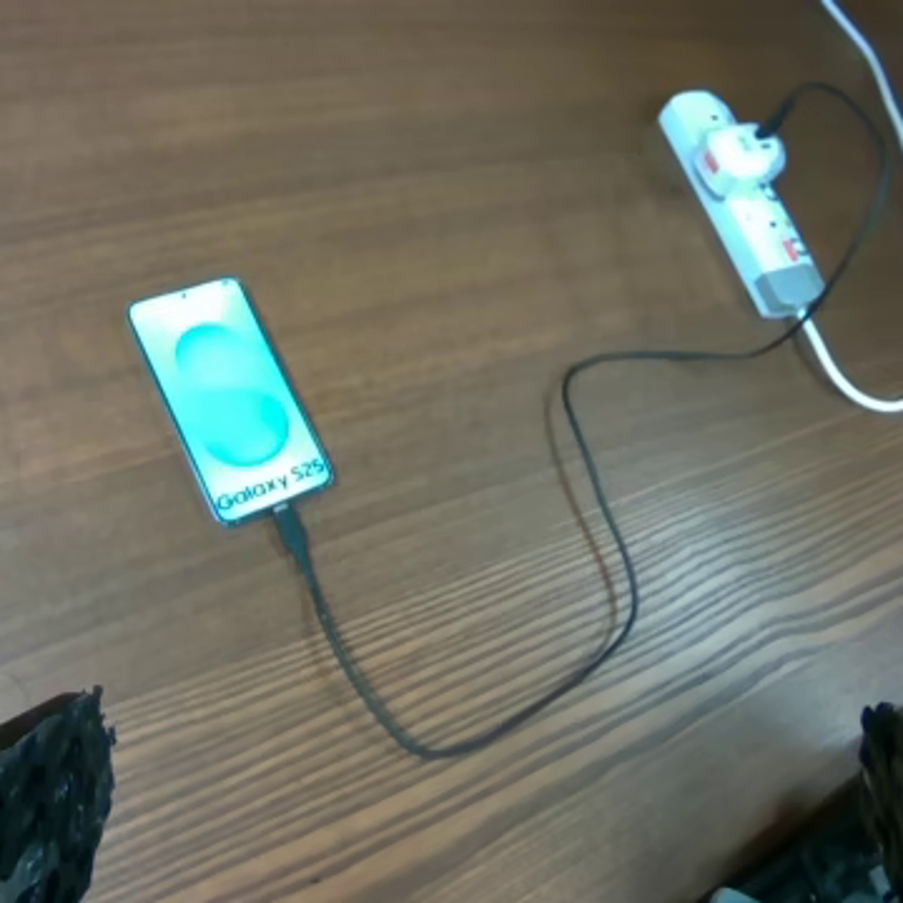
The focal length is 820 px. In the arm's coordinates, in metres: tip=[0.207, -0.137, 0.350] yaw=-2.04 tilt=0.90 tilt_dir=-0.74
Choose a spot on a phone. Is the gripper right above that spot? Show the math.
Phone: at (254, 450)
Spot straight below the gripper: (271, 780)
Offset right in the picture: about -0.030 m
Offset up in the picture: about 0.176 m
Picture right, in the arm's axes = (cos(yaw), sin(yaw)) = (cos(-2.04), sin(-2.04)) = (-0.452, -0.892)
Picture up, in the arm's axes = (-sin(yaw), cos(yaw)) = (0.892, -0.452)
Move = offset right * picture right + offset up * picture up = -0.030 * (-0.452, -0.892) + 0.176 * (0.892, -0.452) = (0.171, -0.053) m
New position = tip + move = (0.207, -0.137) + (0.171, -0.053) = (0.378, -0.190) m
Distance to move = sqrt(0.171^2 + (-0.053)^2) = 0.179 m
Lined up (within 0.02 m)? 0.179 >= 0.02, so no
